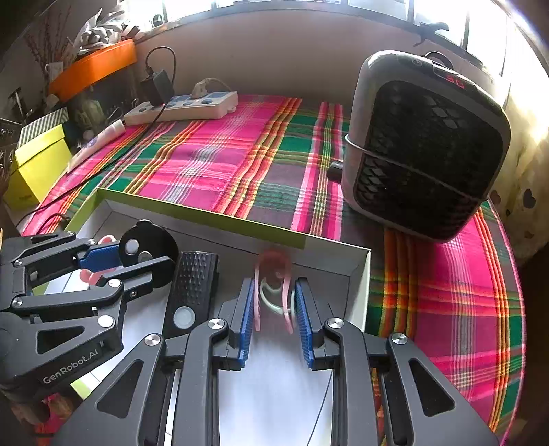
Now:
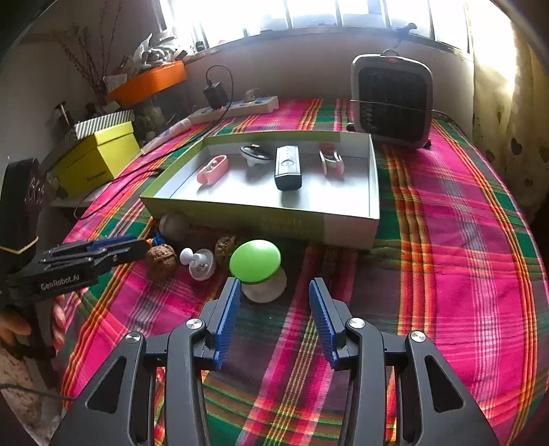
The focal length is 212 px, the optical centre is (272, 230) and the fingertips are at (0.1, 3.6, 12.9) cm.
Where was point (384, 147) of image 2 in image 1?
[386, 229]
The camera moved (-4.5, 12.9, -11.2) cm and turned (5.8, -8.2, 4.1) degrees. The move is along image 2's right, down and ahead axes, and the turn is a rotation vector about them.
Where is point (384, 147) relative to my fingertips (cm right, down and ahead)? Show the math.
Same point in image 1: (386, 229)
Lens distortion: too large to triangulate
Depth ~ 25.2 cm
Right of the camera ~ 15.9 cm
Down from the camera ~ -11.8 cm
From the fingertips = (right, down, depth) - fingertips = (15.9, -11.8, 25.2) - (0.1, 3.6, 12.9) = (15.8, -15.4, 12.3) cm
Between the fingers? no
